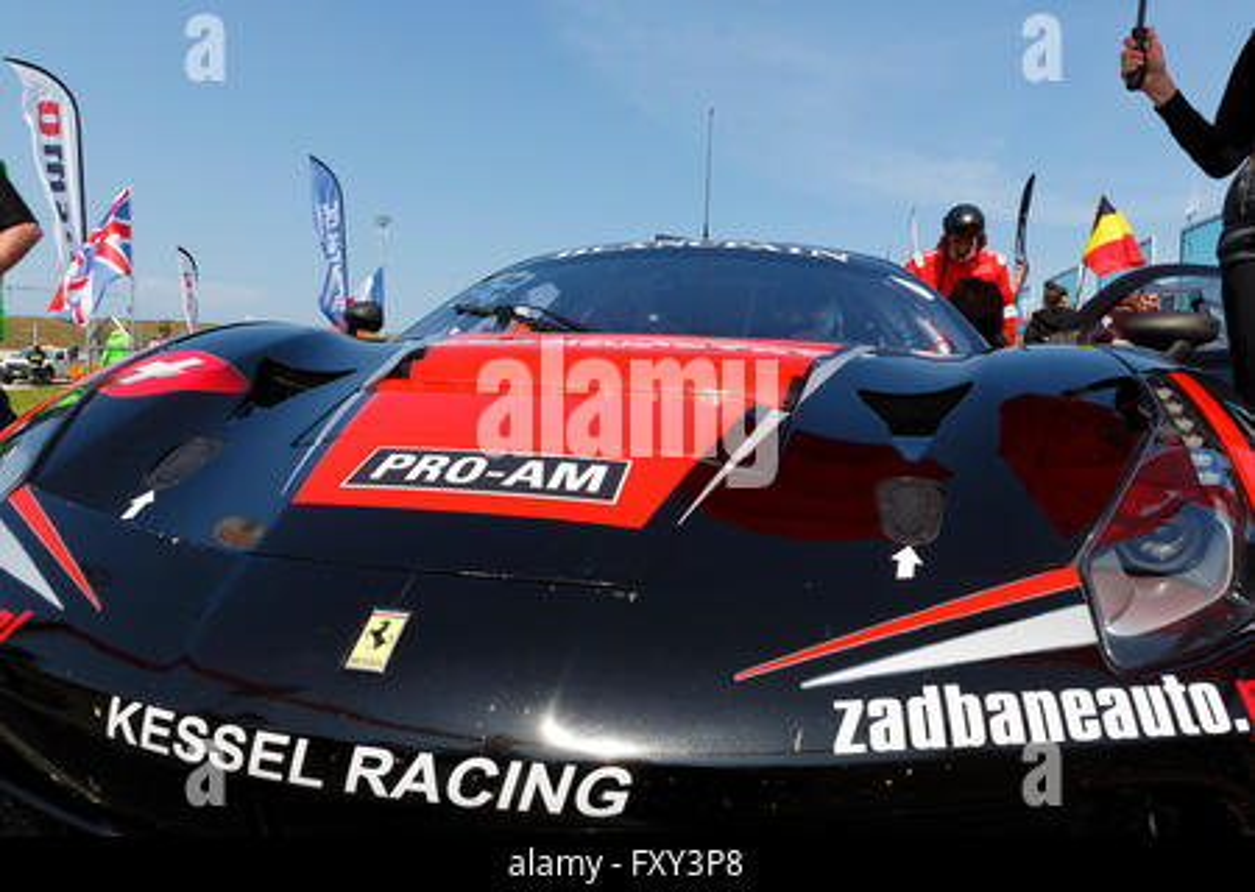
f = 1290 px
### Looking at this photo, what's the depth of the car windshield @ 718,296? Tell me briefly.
In camera coordinates, the car windshield @ 718,296 has a depth of 11.1 feet.

